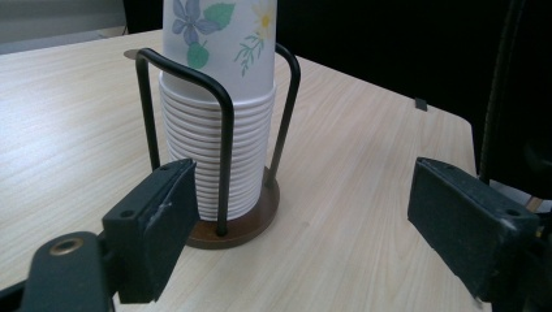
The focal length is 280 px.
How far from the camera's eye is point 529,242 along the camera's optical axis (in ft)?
0.200

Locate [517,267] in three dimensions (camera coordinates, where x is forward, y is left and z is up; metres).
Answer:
(0.063, -0.054, -0.025)

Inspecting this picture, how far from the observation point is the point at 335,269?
0.701 feet

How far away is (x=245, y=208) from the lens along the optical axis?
0.219 metres

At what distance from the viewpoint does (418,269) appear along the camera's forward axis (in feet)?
0.749

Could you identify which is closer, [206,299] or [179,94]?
[179,94]

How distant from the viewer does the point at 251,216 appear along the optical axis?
22.3 cm

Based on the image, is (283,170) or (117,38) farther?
(117,38)

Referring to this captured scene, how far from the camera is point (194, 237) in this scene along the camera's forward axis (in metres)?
0.200

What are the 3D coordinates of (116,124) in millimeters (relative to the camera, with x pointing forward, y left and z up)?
(300, 171, 34)

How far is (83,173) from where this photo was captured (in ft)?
0.787

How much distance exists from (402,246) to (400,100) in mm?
343

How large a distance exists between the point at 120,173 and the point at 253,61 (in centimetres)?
17.2

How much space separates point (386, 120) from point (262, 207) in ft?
0.951

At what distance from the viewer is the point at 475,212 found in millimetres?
68

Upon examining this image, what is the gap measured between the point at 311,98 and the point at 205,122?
31.1cm

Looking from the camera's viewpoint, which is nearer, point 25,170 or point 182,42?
point 182,42

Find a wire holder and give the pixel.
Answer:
(224,139)
